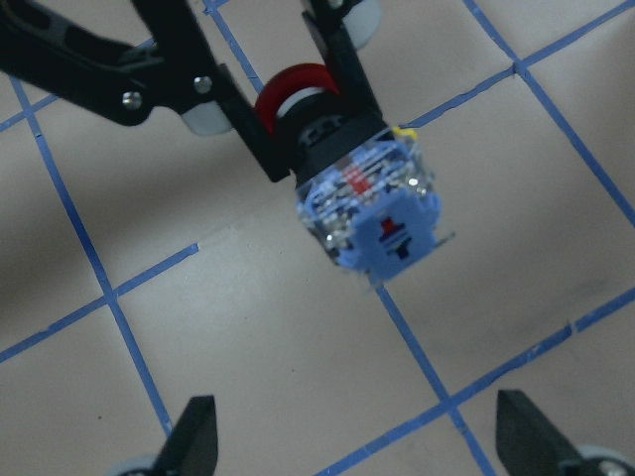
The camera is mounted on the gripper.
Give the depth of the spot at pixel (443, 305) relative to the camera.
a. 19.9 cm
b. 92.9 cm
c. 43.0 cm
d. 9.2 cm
c. 43.0 cm

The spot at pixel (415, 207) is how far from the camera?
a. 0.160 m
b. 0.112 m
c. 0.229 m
a. 0.160 m

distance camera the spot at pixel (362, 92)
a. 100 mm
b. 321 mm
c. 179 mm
c. 179 mm

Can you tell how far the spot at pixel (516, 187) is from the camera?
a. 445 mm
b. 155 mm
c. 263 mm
a. 445 mm

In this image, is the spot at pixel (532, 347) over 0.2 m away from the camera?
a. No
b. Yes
b. Yes

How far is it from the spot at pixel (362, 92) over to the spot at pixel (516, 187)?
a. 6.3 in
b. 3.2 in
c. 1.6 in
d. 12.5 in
d. 12.5 in

